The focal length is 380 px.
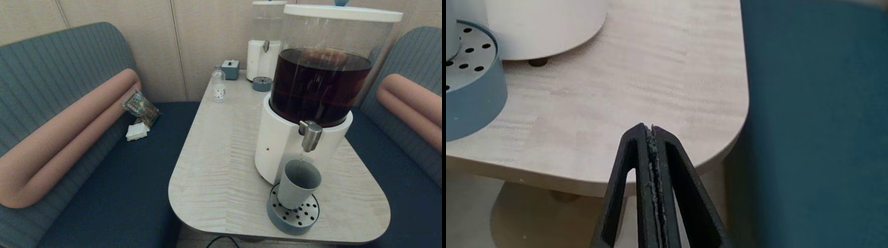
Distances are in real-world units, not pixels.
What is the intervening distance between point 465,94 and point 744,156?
657mm

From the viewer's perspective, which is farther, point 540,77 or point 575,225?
point 575,225

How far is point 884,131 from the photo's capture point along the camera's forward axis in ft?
2.802

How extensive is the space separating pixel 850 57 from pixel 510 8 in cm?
95.1

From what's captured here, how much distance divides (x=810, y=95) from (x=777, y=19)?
34.7 cm

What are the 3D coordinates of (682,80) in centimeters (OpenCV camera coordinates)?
(1.4, -4.5, 39.6)

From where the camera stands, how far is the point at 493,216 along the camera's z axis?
97.8 cm

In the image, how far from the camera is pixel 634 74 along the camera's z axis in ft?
1.292

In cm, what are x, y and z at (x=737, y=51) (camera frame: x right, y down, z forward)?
(7.6, -8.0, 44.3)

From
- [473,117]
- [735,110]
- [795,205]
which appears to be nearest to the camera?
[473,117]

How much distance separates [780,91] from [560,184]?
71.9cm

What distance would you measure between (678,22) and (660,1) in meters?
0.056

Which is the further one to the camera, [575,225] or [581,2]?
[575,225]

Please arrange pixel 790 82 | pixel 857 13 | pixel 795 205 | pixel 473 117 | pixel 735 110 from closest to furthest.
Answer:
pixel 473 117 → pixel 735 110 → pixel 795 205 → pixel 790 82 → pixel 857 13

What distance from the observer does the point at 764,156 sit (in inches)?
30.47

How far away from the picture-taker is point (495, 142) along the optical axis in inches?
11.80

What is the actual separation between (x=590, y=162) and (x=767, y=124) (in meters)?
0.594

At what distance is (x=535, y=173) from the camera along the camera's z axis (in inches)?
11.24

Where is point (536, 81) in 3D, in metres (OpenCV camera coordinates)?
(-0.132, -0.043, 0.365)

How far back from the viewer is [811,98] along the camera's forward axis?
0.909 m

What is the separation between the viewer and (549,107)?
341 mm

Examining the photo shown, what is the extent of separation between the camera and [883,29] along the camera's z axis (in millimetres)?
1190
